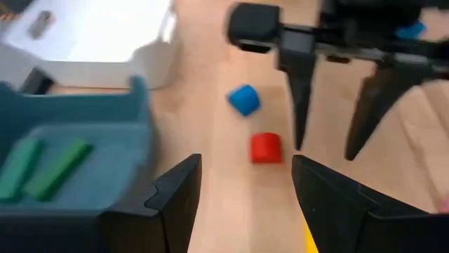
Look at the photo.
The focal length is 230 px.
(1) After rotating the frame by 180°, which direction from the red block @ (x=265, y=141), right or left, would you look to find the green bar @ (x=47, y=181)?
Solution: Right.
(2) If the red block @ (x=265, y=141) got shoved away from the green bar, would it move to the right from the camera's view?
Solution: Yes.
